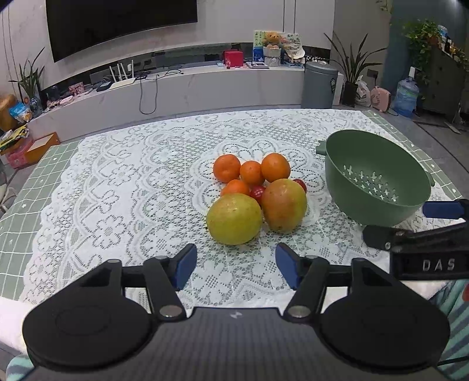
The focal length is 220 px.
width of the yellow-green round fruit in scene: 67 millimeters
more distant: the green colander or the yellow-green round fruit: the green colander
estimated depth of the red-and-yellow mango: 267 millimeters
